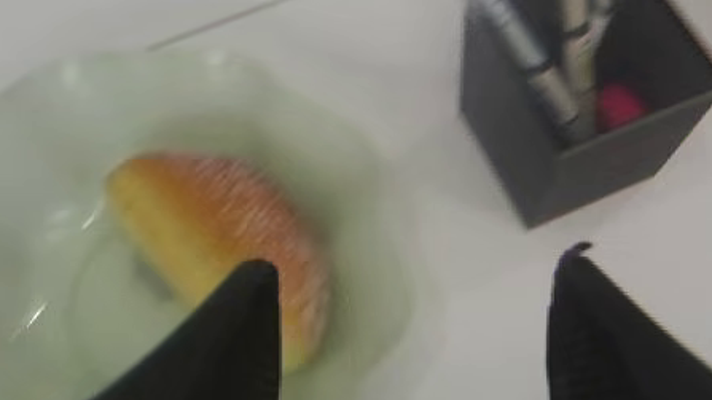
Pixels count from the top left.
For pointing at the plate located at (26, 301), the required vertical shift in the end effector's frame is down.
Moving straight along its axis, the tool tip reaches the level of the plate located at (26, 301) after 7.8 inches.
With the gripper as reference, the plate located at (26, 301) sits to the left.
